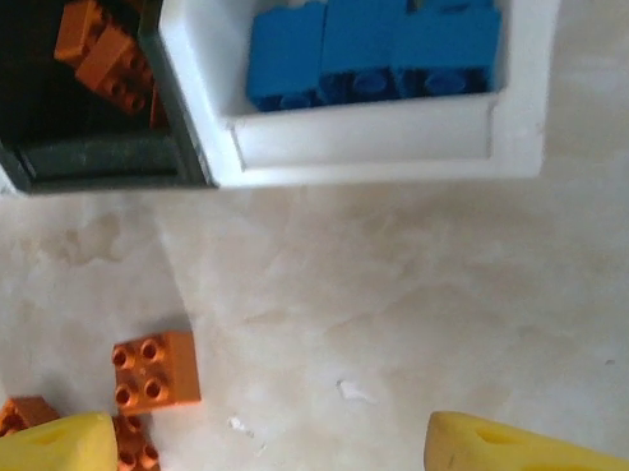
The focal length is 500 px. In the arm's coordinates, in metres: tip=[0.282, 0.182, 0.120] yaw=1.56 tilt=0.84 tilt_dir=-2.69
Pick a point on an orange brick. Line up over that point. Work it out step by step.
Orange brick: pixel (138, 460)
Going straight down, the gripper lands at: (398, 412)
Offset right in the image ≈ -0.110 m
Offset up in the image ≈ -0.020 m
Image right, in the arm's axes = (cos(yaw), sin(yaw)) = (cos(1.56), sin(1.56)) = (0.011, 1.000)
Image up, in the arm's axes = (-sin(yaw), cos(yaw)) = (-1.000, 0.011)
Move = offset right · image right + offset up · image up = -0.110 · (0.011, 1.000) + (-0.020) · (-1.000, 0.011) = (0.019, -0.110) m
Goal = tip + move = (0.282, 0.182) + (0.019, -0.110) = (0.301, 0.072) m
Distance to move = √(0.019² + (-0.110)²) = 0.112 m
Lined up already (within 0.02 m)? 0.112 ≥ 0.02, so no
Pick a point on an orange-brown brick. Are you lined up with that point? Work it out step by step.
Orange-brown brick: pixel (156, 366)
Going straight down, the gripper lands at: (398, 412)
Offset right in the image ≈ -0.096 m
Offset up in the image ≈ 0.019 m
Image right, in the arm's axes = (cos(yaw), sin(yaw)) = (cos(1.56), sin(1.56)) = (0.011, 1.000)
Image up, in the arm's axes = (-sin(yaw), cos(yaw)) = (-1.000, 0.011)
Move = offset right · image right + offset up · image up = -0.096 · (0.011, 1.000) + 0.019 · (-1.000, 0.011) = (-0.020, -0.096) m
Goal = tip + move = (0.282, 0.182) + (-0.020, -0.096) = (0.262, 0.086) m
Distance to move = √((-0.020)² + (-0.096)²) = 0.098 m
Lined up (within 0.02 m)? 0.098 ≥ 0.02, so no
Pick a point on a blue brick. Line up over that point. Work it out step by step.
Blue brick: pixel (286, 35)
Going straight down, the gripper lands at: (398, 412)
Offset right in the image ≈ -0.026 m
Offset up in the image ≈ 0.148 m
Image right, in the arm's axes = (cos(yaw), sin(yaw)) = (cos(1.56), sin(1.56)) = (0.011, 1.000)
Image up, in the arm's axes = (-sin(yaw), cos(yaw)) = (-1.000, 0.011)
Move = offset right · image right + offset up · image up = -0.026 · (0.011, 1.000) + 0.148 · (-1.000, 0.011) = (-0.148, -0.024) m
Goal = tip + move = (0.282, 0.182) + (-0.148, -0.024) = (0.134, 0.158) m
Distance to move = √((-0.148)² + (-0.024)²) = 0.150 m
Lined up already (within 0.02 m)? 0.150 ≥ 0.02, so no
